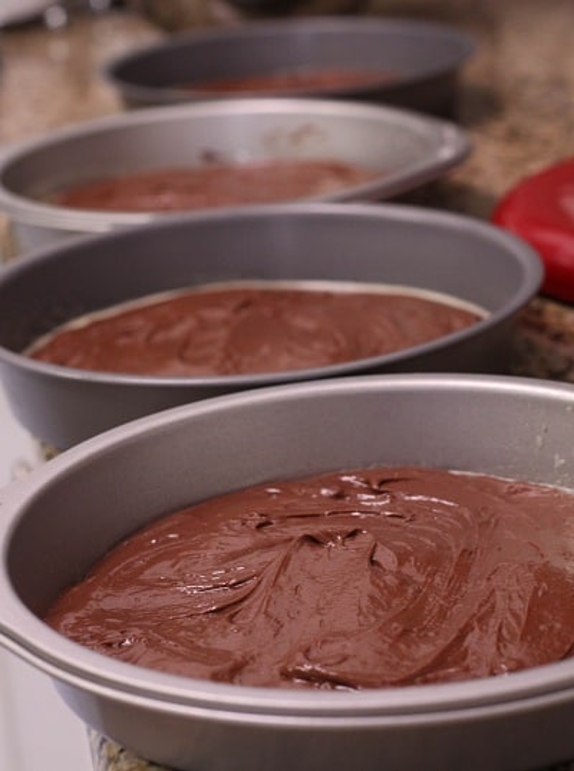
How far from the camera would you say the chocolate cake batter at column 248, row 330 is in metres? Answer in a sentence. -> The depth at the chocolate cake batter at column 248, row 330 is 0.989 m.
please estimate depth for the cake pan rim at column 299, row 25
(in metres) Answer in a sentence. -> The estimated depth of the cake pan rim at column 299, row 25 from the camera is 1.386 m.
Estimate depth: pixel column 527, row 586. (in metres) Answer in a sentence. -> The image puts pixel column 527, row 586 at a depth of 0.805 m.
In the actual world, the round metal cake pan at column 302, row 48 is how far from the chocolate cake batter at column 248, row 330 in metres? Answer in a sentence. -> The straight-line distance between the round metal cake pan at column 302, row 48 and the chocolate cake batter at column 248, row 330 is 0.440 m.
